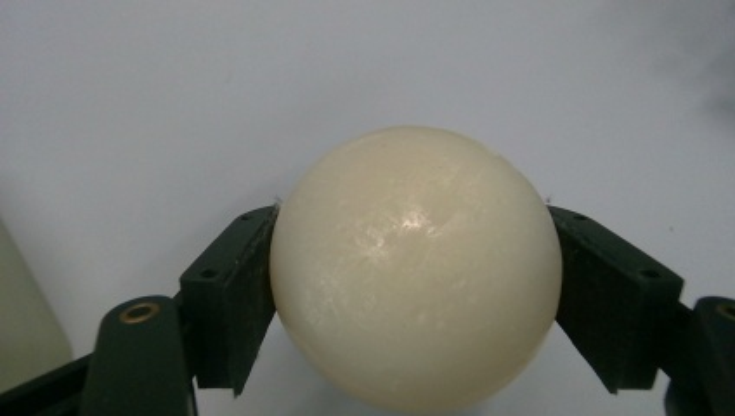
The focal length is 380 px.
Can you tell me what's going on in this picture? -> A gripper with two dark fingers is holding a smooth, round, cream-coloured object above a plain pale surface.
Is the spot at (385, 179) further back in the scene than the spot at (572, 78)? -> No.
Quick one: depth of the spot at (299, 390)? Tell me briefly. -> It's roughly 0.132 meters from the lens.
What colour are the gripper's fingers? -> Very dark green or black
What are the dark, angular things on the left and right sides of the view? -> They are the two fingers of the gripper.
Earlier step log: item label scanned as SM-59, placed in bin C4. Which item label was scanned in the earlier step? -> The item label scanned was SM-59.
Answer this for the image: the spot at (91, 63) closer to the camera than the cream ball at pixel (413, 267)? -> No.
